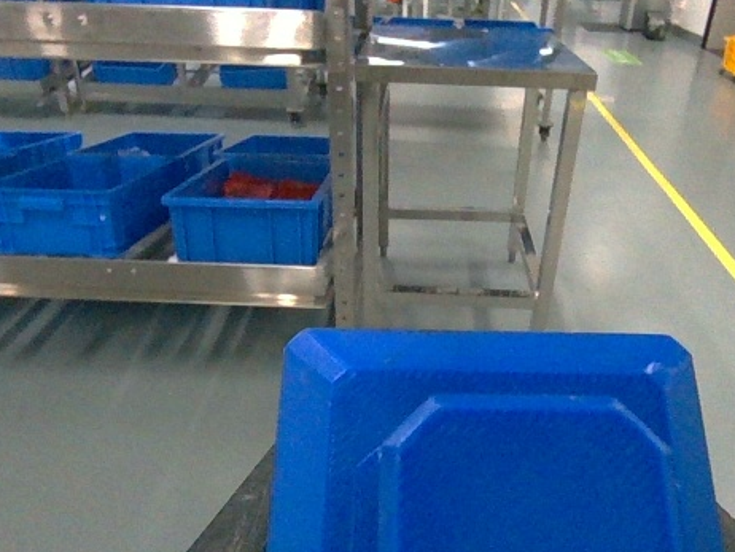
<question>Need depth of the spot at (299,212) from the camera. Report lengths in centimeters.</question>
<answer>147.2 centimeters</answer>
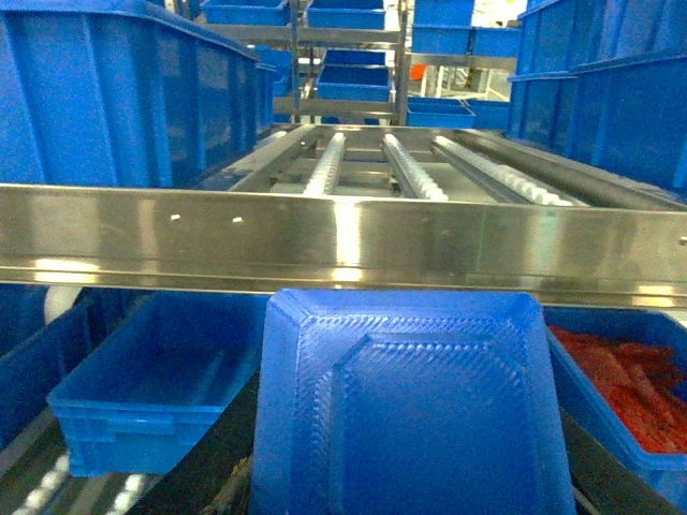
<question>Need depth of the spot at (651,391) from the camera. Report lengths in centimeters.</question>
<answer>88.5 centimeters</answer>
